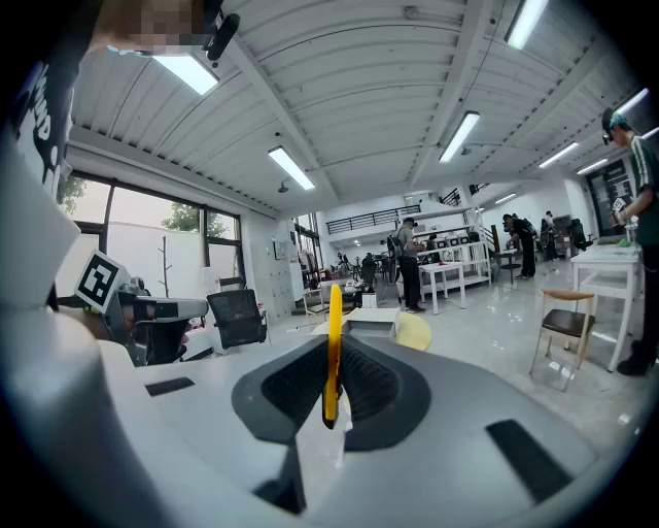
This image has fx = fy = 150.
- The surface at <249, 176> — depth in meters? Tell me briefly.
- Approximately 2.54 m.
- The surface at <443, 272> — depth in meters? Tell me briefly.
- Approximately 2.72 m.
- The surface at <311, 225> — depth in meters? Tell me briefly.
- Approximately 5.44 m.
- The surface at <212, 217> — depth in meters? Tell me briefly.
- Approximately 2.74 m.
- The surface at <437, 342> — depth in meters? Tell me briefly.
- Approximately 1.54 m.
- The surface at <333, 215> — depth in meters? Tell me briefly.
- Approximately 5.73 m.
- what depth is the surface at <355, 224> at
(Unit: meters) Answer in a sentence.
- I'd estimate 5.45 m.
